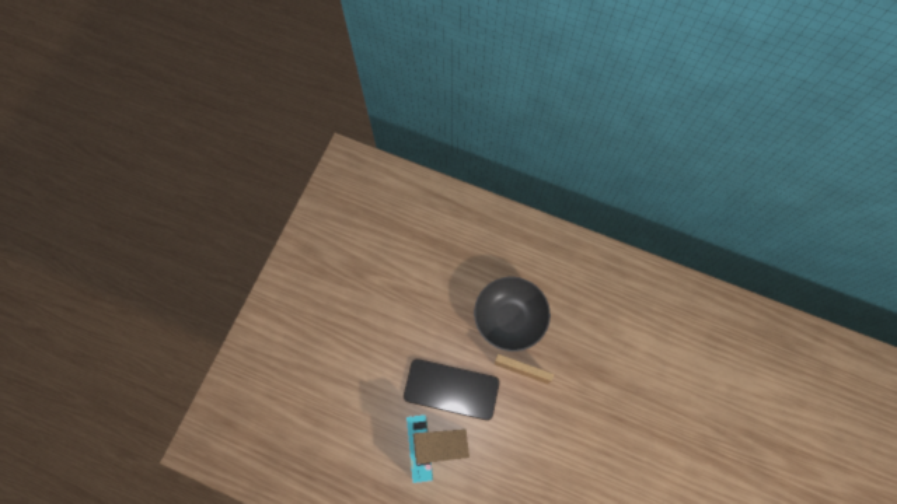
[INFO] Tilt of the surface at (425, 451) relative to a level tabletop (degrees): 46
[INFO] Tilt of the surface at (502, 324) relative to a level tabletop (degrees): 1
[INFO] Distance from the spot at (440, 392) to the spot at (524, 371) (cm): 15.1
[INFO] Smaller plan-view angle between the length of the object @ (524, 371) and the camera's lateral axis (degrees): 20
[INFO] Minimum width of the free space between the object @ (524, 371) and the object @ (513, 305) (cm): 0.9
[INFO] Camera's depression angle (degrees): 72
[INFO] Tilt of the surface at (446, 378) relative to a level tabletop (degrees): 0
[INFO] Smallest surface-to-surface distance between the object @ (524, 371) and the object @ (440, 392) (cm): 1.9
